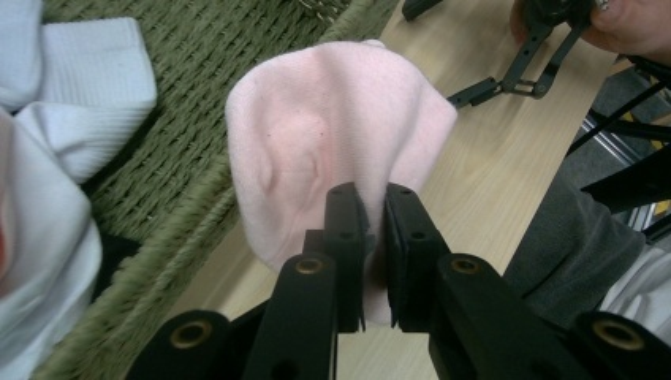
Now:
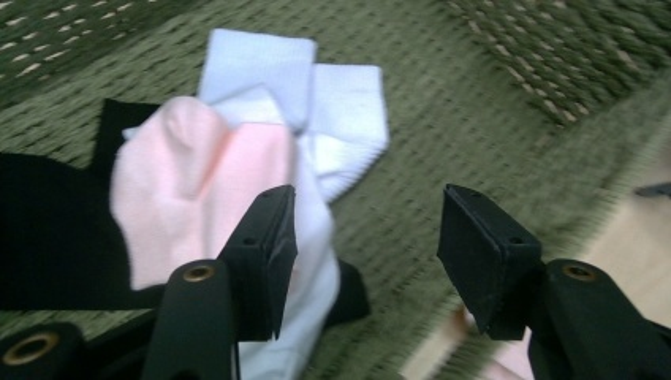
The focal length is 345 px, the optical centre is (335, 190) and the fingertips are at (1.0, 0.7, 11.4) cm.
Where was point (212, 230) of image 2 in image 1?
out of view
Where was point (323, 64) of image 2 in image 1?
[60, 23]
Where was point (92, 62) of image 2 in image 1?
out of view
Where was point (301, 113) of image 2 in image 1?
[26, 84]
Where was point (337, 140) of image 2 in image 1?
[81, 107]
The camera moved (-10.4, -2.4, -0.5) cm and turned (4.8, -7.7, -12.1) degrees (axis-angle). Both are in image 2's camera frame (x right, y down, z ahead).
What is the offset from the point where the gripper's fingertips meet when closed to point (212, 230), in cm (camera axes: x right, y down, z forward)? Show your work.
Same point in image 1: out of view, so can't triangulate
Depth by eye ≈ 16.6 cm
Right of the camera = (x - centre x) · depth / focal length = (212 - 335) · 16.6 / 345 = -5.9 cm
Down from the camera = (y - centre y) · depth / focal length = (230 - 190) · 16.6 / 345 = 1.9 cm
From the fingertips = (right, down, depth) - fingertips = (-5.9, 1.9, 16.6) - (1.0, 0.7, 11.4) = (-6.9, 1.2, 5.2) cm
If I closed now, would that point be between the fingertips? no
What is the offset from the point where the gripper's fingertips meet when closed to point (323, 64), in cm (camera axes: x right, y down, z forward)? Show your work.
Same point in image 1: (60, 23)
Lens distortion: small
With the camera's turn undone = (60, 23) rotated by (-4.8, 7.7, 12.1) degrees = (169, 27)
Disparity in x = 169 - 323 = -154 px
Pixels from centre = 169 - 335 = -166 px
Depth = (focal length · move right - pixels from centre · move ahead) / disparity = (345 · (-10.4) - (-166) · (-0.5)) / (-154) = (-3588 - 83) / (-154) = -3671 / (-154) = 23.8 cm
Right of the camera = (x - centre x) · depth / focal length = (323 - 335) · 23.8 / 345 = -0.8 cm
Down from the camera = (y - centre y) · depth / focal length = (64 - 190) · 23.8 / 345 = -8.7 cm
From the fingertips = (right, down, depth) - fingertips = (-0.8, -8.7, 23.8) - (1.0, 0.7, 11.4) = (-1.8, -9.4, 12.4) cm
If I closed now, would that point be between the fingertips? no
